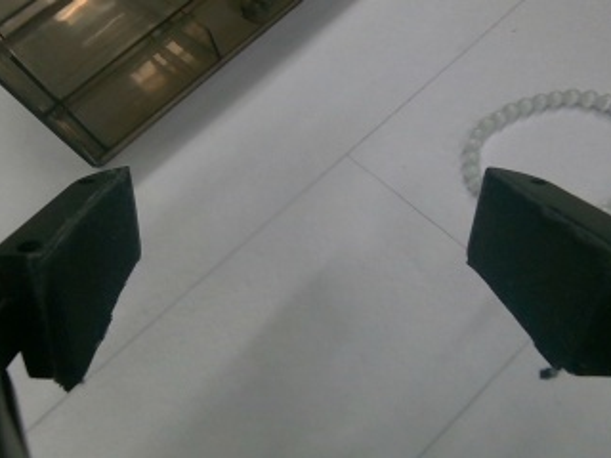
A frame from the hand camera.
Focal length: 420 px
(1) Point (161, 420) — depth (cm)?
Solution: 13.8 cm.
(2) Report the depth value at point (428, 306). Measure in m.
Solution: 0.142 m.
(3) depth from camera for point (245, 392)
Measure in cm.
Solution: 13.9 cm.
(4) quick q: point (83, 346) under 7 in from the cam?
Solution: Yep.
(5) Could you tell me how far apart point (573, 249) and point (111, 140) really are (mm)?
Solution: 182 mm.
